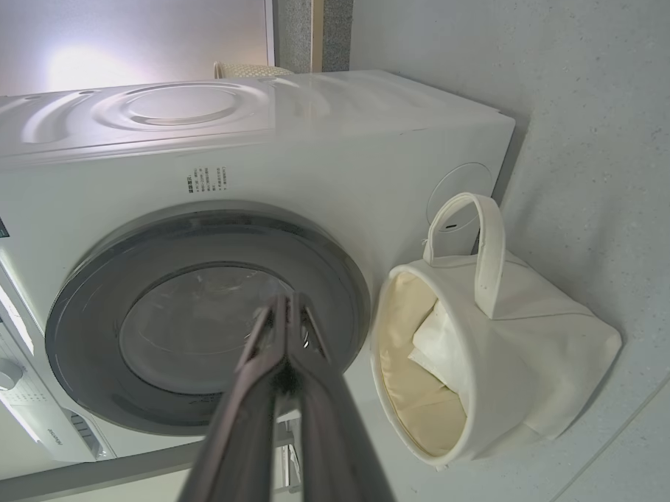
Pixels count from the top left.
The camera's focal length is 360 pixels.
Find the distance between the spot at (91, 193) and the spot at (297, 196). Use centimeters. Format: JSON
Answer:
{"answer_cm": 23.6}
Let me check the distance from the spot at (94, 299) to the spot at (150, 18). Use centimeters. Format: JSON
Answer:
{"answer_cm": 106.1}
Depth to the spot at (240, 44), please. Use centimeters. Format: JSON
Answer:
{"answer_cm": 119.5}
Between the spot at (175, 301) and the spot at (240, 44), how far is it (centimeters)? Format: JSON
Answer:
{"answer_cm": 105.1}
I'd like the distance from the camera to the spot at (94, 299). Use centimeters. Format: JSON
Answer:
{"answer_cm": 41.2}
Depth estimate for the spot at (91, 193), please. Use centimeters. Format: JSON
Answer:
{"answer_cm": 36.8}
is the spot at (150, 18) nearer to camera compared to the spot at (96, 347)
Format: JSON
Answer:
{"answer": false}
Can you tell how far the spot at (175, 301) is from the camera (centimeters)? Format: JSON
Answer:
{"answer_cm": 49.4}
